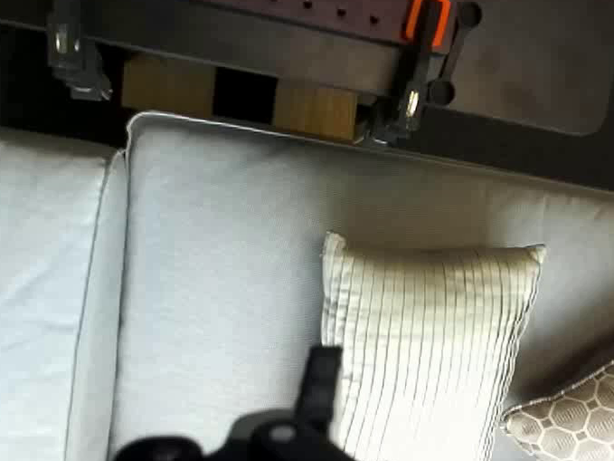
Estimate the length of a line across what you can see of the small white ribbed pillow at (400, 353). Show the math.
Actual span: about 24.1 cm
Opposite edges: (322, 332), (508, 382)
Span in pixels = sqrt((508 - 322)^2 + (382 - 332)^2) = 193 px
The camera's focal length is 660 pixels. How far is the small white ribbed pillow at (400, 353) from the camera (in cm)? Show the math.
Depth = focal length * actual span / span in pixels = 660 * 24.1 / 193 = 82.4 cm
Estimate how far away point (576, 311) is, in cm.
97.0
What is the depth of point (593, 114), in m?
0.920
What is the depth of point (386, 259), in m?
0.791
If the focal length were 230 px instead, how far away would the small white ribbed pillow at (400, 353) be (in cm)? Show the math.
Depth = focal length * actual span / span in pixels = 230 * 24.1 / 193 = 28.7 cm
